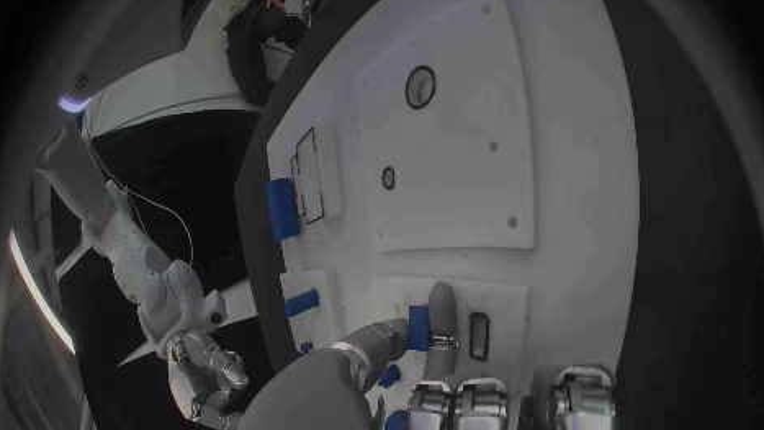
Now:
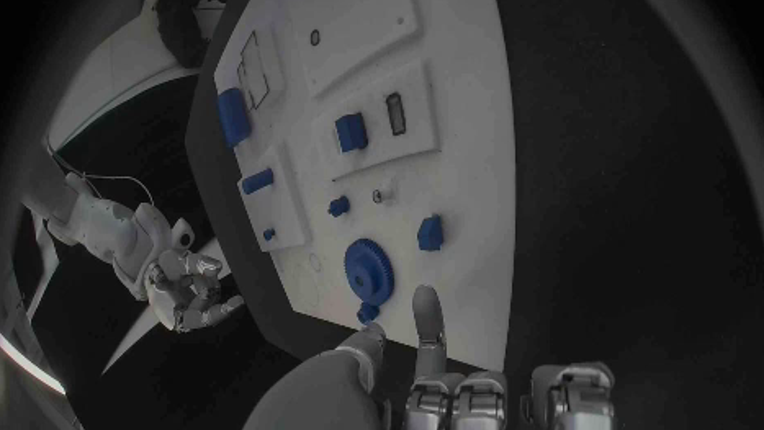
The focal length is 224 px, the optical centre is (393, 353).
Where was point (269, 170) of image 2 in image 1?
[314, 292]
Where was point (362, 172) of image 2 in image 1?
[423, 359]
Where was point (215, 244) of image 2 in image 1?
[247, 287]
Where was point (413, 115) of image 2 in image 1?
[500, 349]
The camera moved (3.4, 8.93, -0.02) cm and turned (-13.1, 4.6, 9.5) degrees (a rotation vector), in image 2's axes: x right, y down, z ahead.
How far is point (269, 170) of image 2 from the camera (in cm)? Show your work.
Match in image 1: (314, 292)
Lens distortion: too large to triangulate
Estimated depth ≈ 21.3 cm
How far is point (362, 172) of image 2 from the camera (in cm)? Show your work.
Match in image 1: (423, 359)
Lens distortion: too large to triangulate
Estimated depth ≈ 17.3 cm
